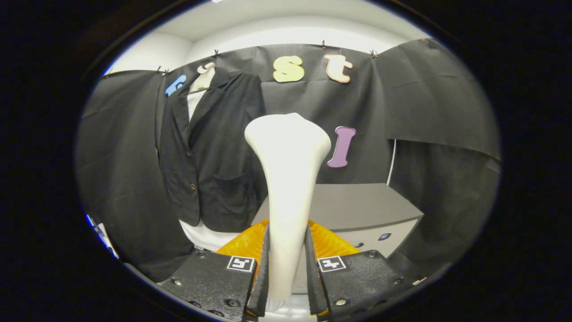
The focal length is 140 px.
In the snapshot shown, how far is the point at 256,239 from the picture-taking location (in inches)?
3.74

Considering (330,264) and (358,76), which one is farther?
(358,76)

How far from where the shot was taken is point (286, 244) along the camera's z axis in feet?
0.317

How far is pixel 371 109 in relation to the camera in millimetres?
565

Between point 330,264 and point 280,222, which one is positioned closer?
point 330,264

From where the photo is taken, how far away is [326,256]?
0.071 metres

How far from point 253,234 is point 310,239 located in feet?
0.152

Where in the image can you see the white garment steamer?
(288,179)

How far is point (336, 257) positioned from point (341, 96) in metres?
0.669

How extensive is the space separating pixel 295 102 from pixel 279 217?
576 millimetres

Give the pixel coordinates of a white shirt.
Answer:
(203, 235)

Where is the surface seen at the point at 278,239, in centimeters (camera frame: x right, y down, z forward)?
(-1.0, 7.1, 10.0)

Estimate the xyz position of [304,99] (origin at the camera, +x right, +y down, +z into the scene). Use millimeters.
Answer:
(64, -315, 565)

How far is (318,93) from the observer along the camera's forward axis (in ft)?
1.814

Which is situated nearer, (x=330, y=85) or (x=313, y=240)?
(x=313, y=240)

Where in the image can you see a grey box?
[357, 210]

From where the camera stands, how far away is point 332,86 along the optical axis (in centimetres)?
54.2

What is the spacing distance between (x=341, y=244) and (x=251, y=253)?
63 millimetres

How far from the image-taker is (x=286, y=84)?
0.548 metres

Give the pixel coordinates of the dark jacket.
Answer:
(214, 152)

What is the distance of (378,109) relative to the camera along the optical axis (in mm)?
559
